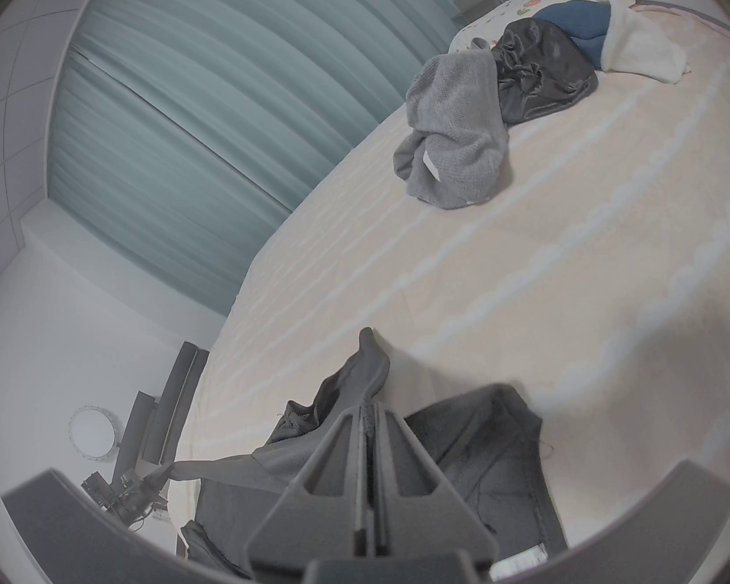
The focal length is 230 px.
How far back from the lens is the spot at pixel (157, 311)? 1.782 m.
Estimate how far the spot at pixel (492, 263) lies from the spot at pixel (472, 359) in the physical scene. 0.079 m.
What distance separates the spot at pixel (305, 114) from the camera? 1.082 m.
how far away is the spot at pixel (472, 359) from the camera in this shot 0.145 m.
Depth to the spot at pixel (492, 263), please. 0.170 m.
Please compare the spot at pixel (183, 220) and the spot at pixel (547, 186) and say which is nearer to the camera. The spot at pixel (547, 186).
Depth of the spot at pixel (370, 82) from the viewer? 0.970 m.
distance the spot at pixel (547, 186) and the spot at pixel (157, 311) 2.768 m.
